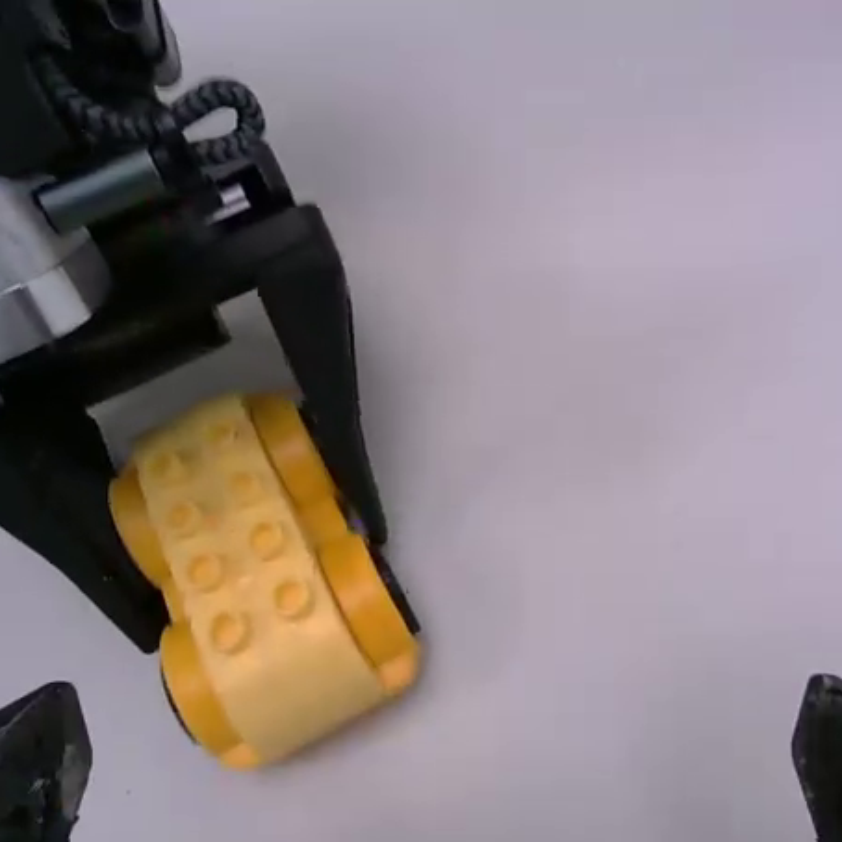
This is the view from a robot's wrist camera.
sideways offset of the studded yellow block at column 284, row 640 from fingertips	3.5 centimetres to the left
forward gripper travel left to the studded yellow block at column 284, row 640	5.8 centimetres
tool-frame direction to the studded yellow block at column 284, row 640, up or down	down
